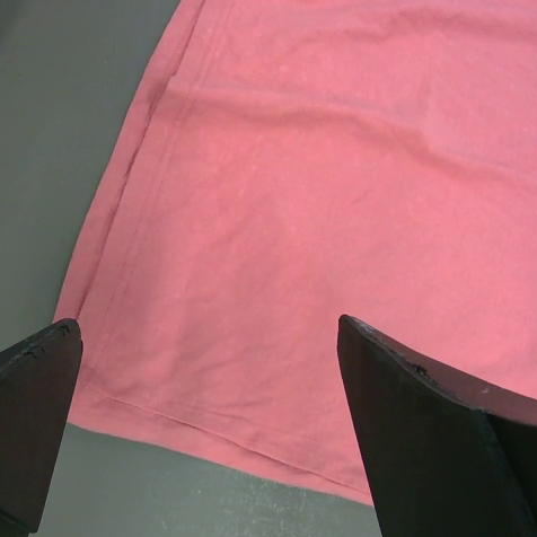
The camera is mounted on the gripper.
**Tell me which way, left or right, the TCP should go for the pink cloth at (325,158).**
Relative to my fingers, the pink cloth is on my right.

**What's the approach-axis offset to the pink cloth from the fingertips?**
For the fingertips to be even with the pink cloth, the arm must advance 18.6 centimetres.

